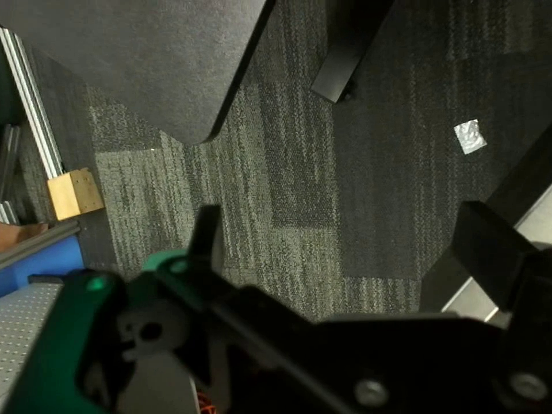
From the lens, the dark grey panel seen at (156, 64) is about 29 cm away.
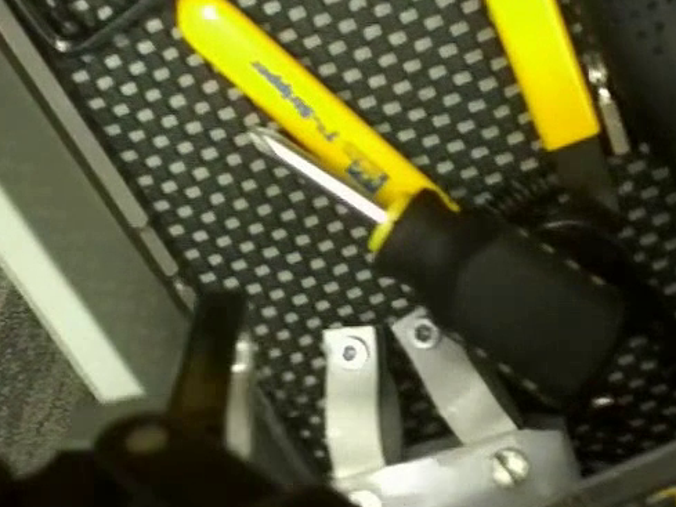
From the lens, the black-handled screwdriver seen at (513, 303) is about 22 cm away.
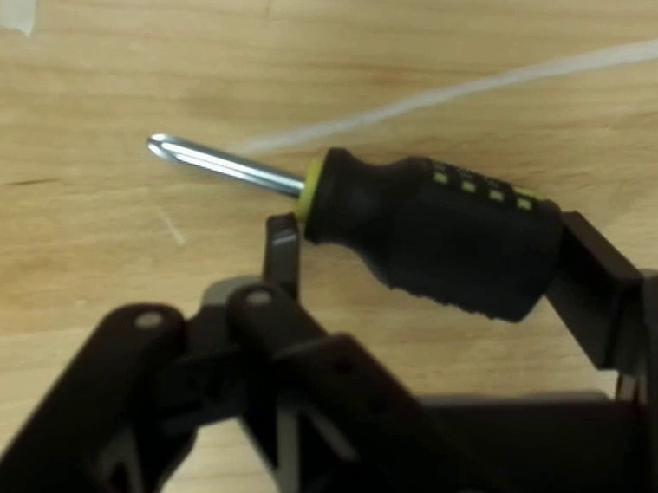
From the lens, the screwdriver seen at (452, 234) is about 14 cm away.
